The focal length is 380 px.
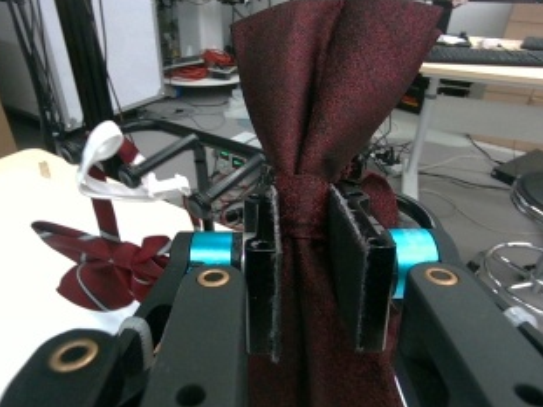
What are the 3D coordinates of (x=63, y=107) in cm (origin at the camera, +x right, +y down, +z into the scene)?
(-93.3, -43.2, 167.5)

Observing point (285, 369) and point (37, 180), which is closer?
point (285, 369)

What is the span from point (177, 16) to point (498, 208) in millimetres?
2431

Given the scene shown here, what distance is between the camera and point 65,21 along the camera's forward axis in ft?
3.805

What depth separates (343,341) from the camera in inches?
3.12

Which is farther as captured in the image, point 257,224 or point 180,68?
point 180,68

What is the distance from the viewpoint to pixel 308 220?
85mm

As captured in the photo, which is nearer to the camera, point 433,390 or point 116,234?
point 433,390

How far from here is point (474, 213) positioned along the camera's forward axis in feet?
5.317

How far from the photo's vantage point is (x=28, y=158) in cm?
61.4

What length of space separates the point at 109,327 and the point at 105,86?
1.178 metres

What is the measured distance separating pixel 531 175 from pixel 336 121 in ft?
3.883

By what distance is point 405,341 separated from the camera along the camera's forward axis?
0.070 meters

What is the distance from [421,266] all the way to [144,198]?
195 mm

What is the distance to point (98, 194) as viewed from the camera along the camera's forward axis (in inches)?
8.34

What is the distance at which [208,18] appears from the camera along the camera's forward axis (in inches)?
106.72

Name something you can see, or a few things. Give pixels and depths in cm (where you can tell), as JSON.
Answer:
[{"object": "black rack", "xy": [198, 165], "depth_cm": 22.5}, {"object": "dark red bow tie", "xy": [330, 81]}]

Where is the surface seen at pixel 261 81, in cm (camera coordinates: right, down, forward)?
(-0.3, -3.1, 9.8)
